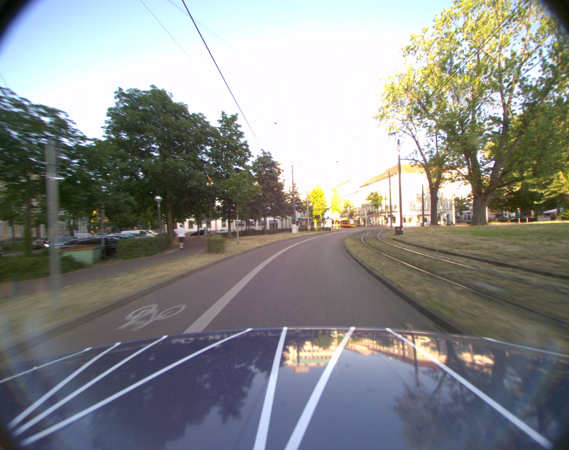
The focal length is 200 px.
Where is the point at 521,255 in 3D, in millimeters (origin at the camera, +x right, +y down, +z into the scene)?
(8000, 963, 6763)

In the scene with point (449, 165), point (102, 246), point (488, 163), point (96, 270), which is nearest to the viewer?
point (96, 270)

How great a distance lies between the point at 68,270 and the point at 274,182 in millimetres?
20656

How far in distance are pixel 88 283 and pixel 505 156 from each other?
1150 inches

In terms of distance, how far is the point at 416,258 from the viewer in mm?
8534

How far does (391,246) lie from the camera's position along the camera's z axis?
12754mm

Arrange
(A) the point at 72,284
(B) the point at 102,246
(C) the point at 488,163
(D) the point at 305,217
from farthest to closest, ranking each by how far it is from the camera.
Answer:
(D) the point at 305,217, (C) the point at 488,163, (B) the point at 102,246, (A) the point at 72,284

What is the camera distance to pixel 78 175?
8.37m

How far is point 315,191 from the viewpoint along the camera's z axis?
45071mm

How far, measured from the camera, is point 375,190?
7665cm

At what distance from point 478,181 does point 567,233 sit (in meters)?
9.63

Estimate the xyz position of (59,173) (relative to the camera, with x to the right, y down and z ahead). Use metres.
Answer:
(-10.95, -2.58, 9.67)

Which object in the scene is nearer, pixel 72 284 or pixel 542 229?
pixel 72 284

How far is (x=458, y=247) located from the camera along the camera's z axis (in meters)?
9.41

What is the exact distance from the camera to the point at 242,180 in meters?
14.4

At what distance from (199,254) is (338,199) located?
6147 centimetres

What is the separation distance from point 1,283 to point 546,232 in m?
25.3

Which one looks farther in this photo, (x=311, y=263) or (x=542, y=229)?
(x=542, y=229)

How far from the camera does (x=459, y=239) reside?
11720 mm

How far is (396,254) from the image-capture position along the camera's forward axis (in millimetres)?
9688

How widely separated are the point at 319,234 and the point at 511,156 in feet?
66.7

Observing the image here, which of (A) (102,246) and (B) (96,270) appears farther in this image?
(A) (102,246)

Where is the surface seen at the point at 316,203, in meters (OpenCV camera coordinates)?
(6.28, -4.70, 40.14)
